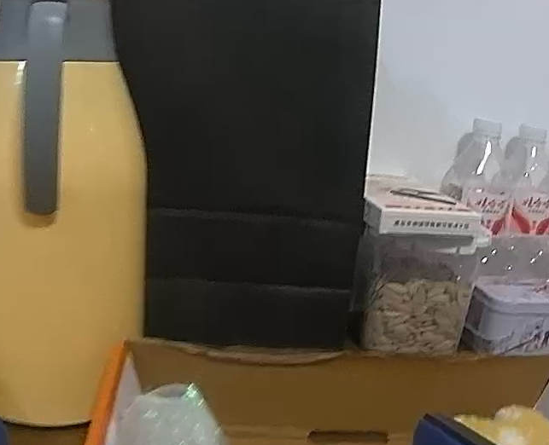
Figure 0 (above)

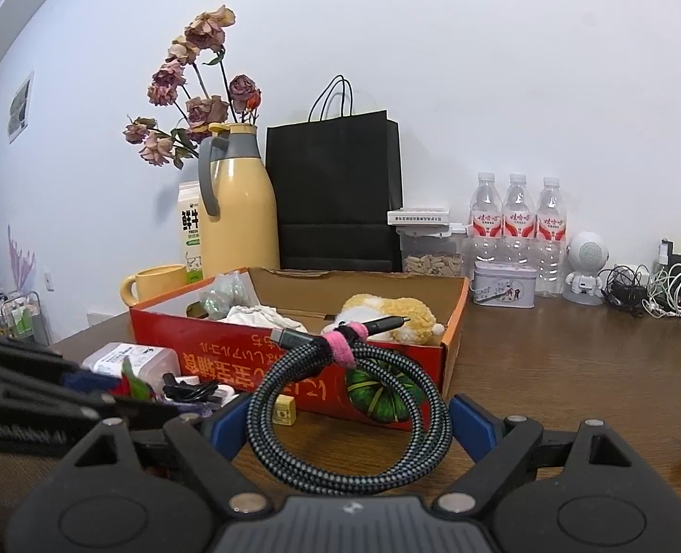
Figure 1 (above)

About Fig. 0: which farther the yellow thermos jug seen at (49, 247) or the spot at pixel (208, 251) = the spot at pixel (208, 251)
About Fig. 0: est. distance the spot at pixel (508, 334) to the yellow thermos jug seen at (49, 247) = 17.3in
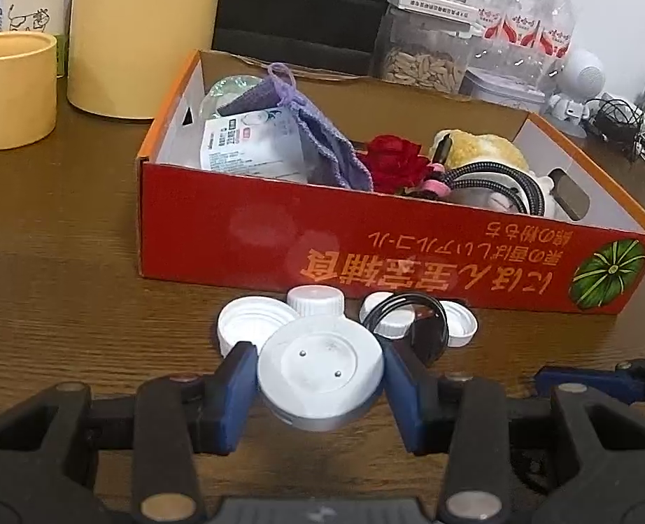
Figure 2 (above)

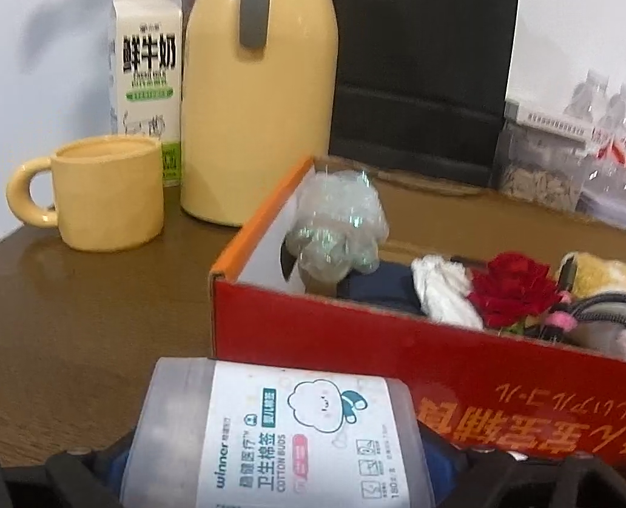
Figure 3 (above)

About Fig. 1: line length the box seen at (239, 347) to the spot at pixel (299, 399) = 2.6in
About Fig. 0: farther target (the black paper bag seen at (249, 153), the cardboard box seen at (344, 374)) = the black paper bag
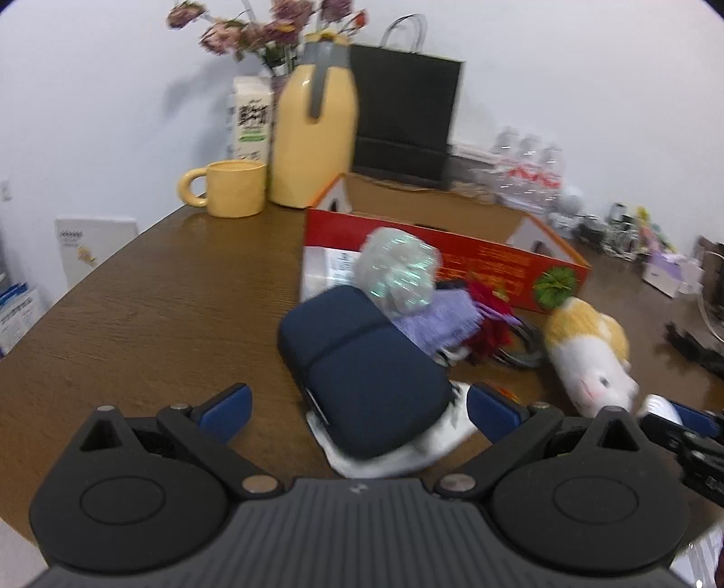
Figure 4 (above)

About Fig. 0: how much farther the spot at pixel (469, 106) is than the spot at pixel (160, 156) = 5.6in
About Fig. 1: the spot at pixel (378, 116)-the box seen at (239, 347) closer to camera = the box seen at (239, 347)
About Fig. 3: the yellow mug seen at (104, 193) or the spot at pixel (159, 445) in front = the spot at pixel (159, 445)
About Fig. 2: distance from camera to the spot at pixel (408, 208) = 10.1in
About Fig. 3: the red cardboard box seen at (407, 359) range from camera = 6.5in
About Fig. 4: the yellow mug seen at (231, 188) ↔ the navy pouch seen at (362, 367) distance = 15.7in
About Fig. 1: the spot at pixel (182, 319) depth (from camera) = 11.7in
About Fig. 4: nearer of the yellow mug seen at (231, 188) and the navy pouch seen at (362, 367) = the navy pouch
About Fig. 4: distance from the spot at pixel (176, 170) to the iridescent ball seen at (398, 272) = 33.1in
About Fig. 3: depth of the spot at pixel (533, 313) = 9.5in
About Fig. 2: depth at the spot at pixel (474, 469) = 2.8in
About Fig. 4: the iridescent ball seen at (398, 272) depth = 8.5in
